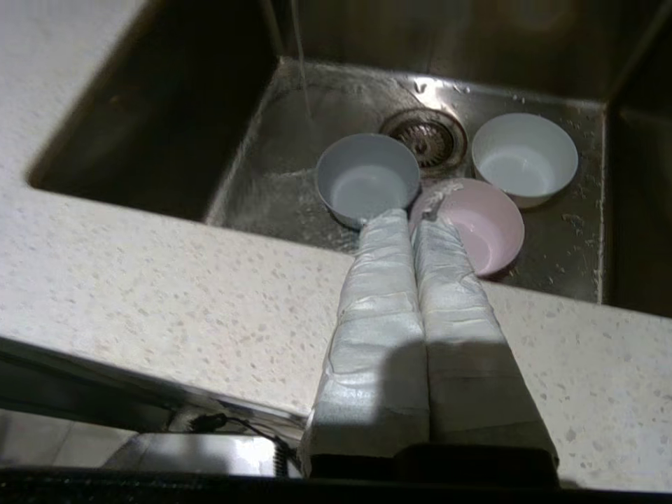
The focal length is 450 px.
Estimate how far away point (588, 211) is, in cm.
52.7
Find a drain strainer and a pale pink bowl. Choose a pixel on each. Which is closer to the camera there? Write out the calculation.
Drain strainer: at (423, 128), depth ≈ 59.2 cm
Pale pink bowl: at (479, 208), depth ≈ 51.0 cm
Depths: 51.0 < 59.2
Closer: pale pink bowl
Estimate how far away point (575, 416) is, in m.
0.226
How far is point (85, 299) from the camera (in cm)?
26.7
